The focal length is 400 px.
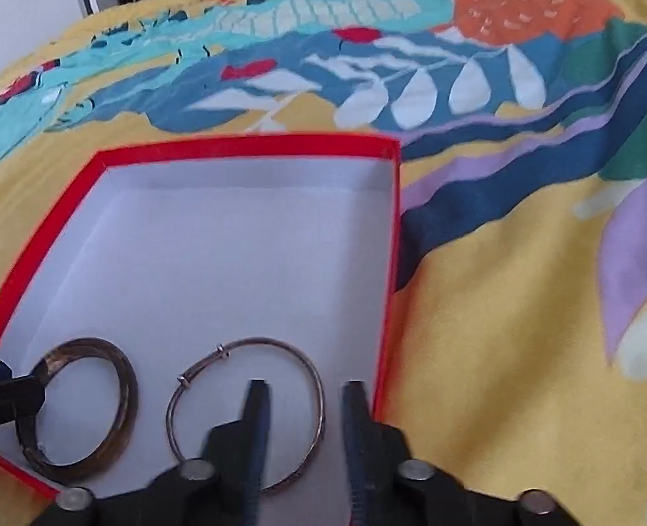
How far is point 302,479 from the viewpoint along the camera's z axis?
14.0cm

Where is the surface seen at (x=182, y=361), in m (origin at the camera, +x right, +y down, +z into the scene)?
(-0.067, 0.046, 0.179)

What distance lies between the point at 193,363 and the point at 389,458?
0.12 m

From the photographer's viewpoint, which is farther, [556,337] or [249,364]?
[249,364]

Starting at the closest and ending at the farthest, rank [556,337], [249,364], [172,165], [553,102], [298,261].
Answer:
[556,337] → [249,364] → [298,261] → [172,165] → [553,102]

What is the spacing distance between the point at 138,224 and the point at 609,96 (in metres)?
0.37

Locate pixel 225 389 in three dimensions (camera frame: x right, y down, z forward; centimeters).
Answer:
(-4.3, 5.5, 16.8)

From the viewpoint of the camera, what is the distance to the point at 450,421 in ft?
0.45

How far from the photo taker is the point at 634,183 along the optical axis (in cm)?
20.2

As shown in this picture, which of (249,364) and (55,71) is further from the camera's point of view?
(55,71)

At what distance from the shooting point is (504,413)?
13.2 centimetres

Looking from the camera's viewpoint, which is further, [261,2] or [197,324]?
[261,2]

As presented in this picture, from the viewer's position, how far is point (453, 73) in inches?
13.06

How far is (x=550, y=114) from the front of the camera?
26.8cm

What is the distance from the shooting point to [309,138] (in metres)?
0.22

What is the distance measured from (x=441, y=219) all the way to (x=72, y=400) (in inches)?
8.24

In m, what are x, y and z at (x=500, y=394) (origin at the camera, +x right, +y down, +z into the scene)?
(0.068, 0.049, 0.138)

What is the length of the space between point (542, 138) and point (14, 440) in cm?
37.2

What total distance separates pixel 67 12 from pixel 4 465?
2152mm

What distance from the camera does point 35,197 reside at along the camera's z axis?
0.952 feet

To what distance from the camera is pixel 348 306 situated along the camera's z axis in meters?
0.19

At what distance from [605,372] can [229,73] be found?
420mm

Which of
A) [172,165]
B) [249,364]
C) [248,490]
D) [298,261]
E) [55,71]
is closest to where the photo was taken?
[248,490]
